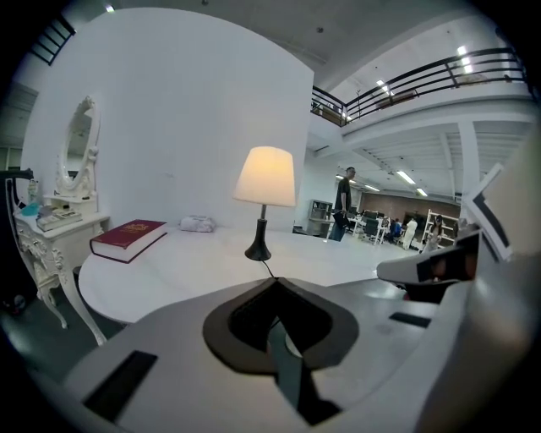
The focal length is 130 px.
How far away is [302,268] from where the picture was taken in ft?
1.352

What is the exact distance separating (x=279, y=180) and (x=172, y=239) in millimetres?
487

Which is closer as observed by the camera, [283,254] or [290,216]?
[283,254]

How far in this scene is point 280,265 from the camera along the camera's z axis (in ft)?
1.366

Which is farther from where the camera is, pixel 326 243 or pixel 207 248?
pixel 326 243

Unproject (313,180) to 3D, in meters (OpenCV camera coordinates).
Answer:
(1.314, -1.122, 3.846)

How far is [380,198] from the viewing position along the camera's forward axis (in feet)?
14.268

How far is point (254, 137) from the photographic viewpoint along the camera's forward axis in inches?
26.38

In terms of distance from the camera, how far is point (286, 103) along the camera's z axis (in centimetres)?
67.2

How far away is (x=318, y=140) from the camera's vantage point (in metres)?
2.790

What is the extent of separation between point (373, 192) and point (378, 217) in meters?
1.246

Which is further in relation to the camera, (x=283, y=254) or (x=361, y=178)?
(x=361, y=178)

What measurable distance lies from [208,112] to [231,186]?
46.4 centimetres

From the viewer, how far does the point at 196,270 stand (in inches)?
12.39

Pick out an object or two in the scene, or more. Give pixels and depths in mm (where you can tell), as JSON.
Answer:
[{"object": "mirror", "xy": [77, 159]}, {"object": "lamp", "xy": [264, 177], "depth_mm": 346}]

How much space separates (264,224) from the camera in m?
0.441

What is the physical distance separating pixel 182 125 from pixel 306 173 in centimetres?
366.9

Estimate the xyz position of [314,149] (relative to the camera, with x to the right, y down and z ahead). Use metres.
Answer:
(1.314, -2.069, 3.585)
